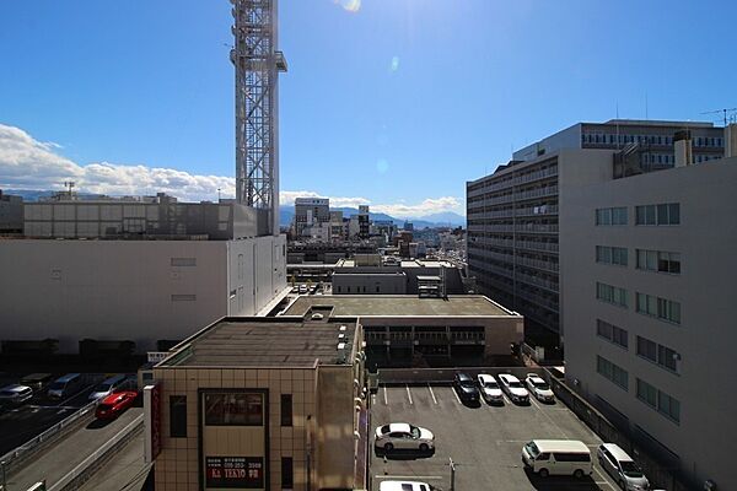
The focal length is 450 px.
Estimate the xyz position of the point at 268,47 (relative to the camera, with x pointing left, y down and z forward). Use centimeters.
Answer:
(901, -1785, 4059)

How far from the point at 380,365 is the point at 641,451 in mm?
13606

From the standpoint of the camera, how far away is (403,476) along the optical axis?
14.4 metres

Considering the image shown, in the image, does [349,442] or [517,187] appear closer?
[349,442]

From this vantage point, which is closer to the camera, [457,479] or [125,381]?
[457,479]

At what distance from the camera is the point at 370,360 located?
2677cm

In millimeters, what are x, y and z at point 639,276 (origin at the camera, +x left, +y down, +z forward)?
(-10226, 1183, 17031)

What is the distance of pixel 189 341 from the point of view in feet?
43.5

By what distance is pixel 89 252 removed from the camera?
2556 cm

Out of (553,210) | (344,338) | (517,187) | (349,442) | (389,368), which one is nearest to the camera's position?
(349,442)

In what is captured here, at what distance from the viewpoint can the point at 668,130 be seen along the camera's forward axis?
36.9m

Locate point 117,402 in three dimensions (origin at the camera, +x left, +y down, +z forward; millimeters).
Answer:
(10607, 6613, 19047)

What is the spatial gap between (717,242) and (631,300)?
5.15 metres

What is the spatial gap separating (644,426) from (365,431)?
10673mm

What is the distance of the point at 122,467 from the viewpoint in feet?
49.1

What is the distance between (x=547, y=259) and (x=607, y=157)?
8.21 metres

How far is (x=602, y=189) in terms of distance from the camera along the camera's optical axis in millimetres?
19734

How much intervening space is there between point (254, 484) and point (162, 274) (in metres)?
18.7

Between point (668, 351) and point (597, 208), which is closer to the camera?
point (668, 351)

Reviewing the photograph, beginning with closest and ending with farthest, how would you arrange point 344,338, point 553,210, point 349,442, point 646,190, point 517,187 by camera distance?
point 349,442
point 344,338
point 646,190
point 553,210
point 517,187

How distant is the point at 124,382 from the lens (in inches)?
870

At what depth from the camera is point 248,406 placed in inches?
396

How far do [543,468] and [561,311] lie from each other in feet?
60.3
